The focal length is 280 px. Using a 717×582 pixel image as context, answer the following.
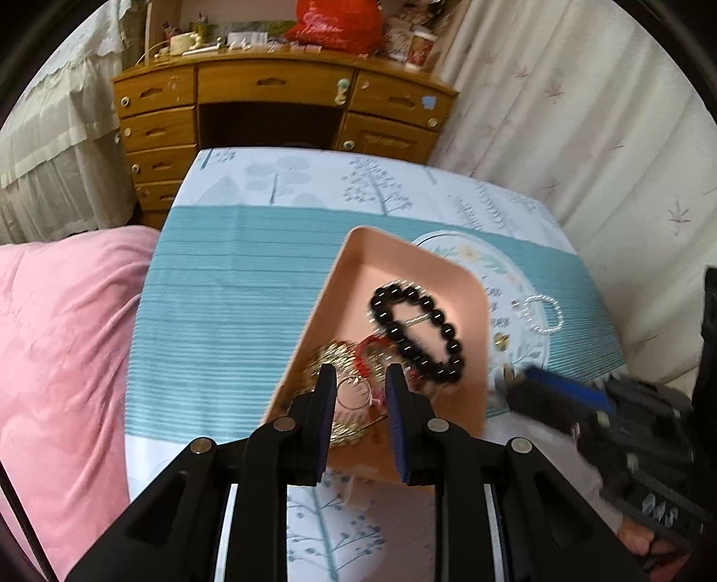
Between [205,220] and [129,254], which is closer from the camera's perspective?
[205,220]

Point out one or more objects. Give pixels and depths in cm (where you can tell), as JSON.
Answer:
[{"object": "pink bed", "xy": [62, 340]}, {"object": "black bead bracelet", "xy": [416, 331]}, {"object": "bench", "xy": [233, 286], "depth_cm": 21.1}, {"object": "red cord", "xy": [371, 349]}, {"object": "thin silver ring", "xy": [353, 394]}]

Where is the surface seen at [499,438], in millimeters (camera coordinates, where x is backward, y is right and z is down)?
(-195, 123, 117)

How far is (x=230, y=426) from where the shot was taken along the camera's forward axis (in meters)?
0.157

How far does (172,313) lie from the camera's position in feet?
0.607

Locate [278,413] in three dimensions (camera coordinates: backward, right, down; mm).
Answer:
(-141, -44, 61)

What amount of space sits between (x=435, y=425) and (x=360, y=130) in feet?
3.089

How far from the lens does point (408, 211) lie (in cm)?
31.5

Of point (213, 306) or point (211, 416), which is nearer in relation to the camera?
point (211, 416)

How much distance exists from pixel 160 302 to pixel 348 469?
0.623ft

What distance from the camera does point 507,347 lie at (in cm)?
24.8

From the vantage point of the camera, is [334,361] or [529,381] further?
[334,361]

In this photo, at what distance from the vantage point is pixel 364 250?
23.6cm

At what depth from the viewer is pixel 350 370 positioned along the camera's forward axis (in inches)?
7.05

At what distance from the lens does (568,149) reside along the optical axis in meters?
0.406

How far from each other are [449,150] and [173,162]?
3.222ft

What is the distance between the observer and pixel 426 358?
7.15 inches

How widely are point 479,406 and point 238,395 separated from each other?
6.48 inches
